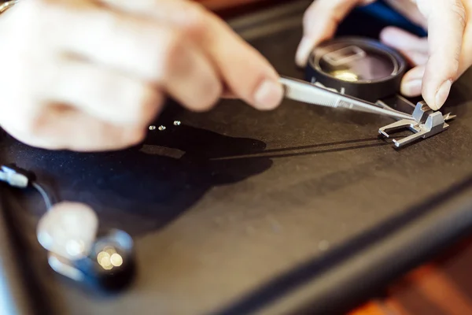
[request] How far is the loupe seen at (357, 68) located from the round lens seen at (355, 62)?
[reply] About 0.6 centimetres apart.
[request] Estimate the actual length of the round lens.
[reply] Roughly 4.3 centimetres at its longest.
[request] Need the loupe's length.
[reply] 4.9 centimetres end to end.
